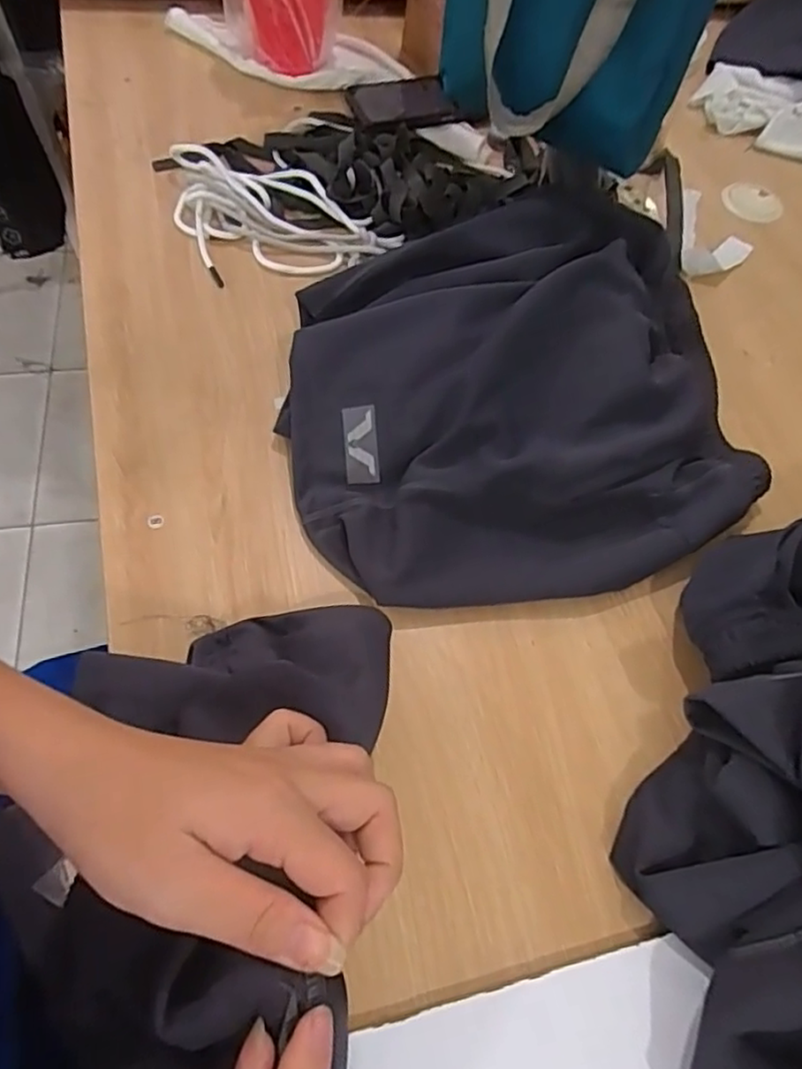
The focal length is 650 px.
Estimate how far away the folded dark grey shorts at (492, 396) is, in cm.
49.7
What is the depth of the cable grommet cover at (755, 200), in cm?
71.5
